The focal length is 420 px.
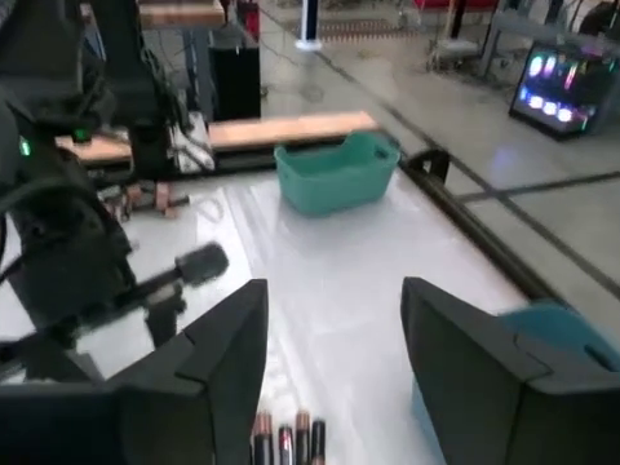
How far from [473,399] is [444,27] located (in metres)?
6.030

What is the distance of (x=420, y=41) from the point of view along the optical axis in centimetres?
516.6

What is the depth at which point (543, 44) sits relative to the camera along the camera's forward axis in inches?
122.14

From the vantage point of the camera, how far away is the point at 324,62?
429.0 centimetres

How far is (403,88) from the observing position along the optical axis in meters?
3.751

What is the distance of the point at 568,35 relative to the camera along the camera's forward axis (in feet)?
10.312

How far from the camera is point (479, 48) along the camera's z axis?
182.70 inches

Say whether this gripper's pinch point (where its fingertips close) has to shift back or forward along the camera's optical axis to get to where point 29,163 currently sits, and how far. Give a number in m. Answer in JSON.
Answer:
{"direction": "forward", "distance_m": 0.117}

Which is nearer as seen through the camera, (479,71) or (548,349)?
(548,349)

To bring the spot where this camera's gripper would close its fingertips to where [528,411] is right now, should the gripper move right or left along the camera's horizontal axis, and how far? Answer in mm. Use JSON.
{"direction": "right", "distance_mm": 23}

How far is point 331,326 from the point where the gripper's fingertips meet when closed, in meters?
0.304

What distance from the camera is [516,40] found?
13.596 feet

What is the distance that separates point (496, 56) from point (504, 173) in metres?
2.431

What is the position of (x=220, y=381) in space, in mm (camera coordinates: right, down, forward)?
(-14, 22, 62)

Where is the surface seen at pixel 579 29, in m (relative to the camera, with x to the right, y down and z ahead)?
(2.118, -1.601, 3.310)

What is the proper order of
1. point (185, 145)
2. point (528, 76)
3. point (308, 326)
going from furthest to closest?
point (528, 76)
point (185, 145)
point (308, 326)

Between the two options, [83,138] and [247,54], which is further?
[247,54]

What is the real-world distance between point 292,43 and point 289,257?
16.187ft

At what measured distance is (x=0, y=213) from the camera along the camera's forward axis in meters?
0.208

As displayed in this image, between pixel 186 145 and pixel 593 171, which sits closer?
pixel 186 145

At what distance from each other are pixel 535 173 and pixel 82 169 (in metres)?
2.730

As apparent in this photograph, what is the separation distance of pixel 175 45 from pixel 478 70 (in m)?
3.108

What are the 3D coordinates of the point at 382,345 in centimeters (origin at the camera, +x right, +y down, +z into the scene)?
(6.7, 10.5, 38.9)

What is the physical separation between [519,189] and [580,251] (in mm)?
557

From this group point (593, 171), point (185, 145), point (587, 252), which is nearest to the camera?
point (185, 145)

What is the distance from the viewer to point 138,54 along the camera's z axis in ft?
1.518

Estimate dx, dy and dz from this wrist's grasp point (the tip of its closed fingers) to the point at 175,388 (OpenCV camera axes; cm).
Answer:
(-2.6, 0.3, -5.4)
